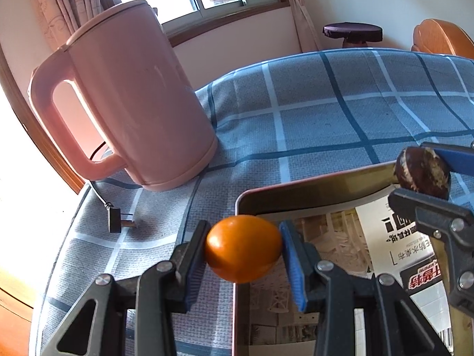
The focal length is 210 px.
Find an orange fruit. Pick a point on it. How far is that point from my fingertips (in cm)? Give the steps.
Where the fingertips would meet: pixel (244, 227), depth ≈ 13.1 cm
Orange fruit: pixel (242, 246), depth ≈ 8.8 cm
Forward = object depth − fingertip depth = 8.8 − 13.1 = -4.3 cm
Right of the fingertips ≈ -0.1 cm
Down from the fingertips ≈ -0.3 cm
Distance = √(forward² + right² + down²) = √((-4.3)² + (-0.1)² + (-0.3)²) = 4.3 cm
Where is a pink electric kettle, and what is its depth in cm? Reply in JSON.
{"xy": [122, 66], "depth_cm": 16.6}
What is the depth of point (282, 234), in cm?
10.6
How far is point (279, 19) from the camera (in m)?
1.593
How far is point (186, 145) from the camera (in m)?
0.249
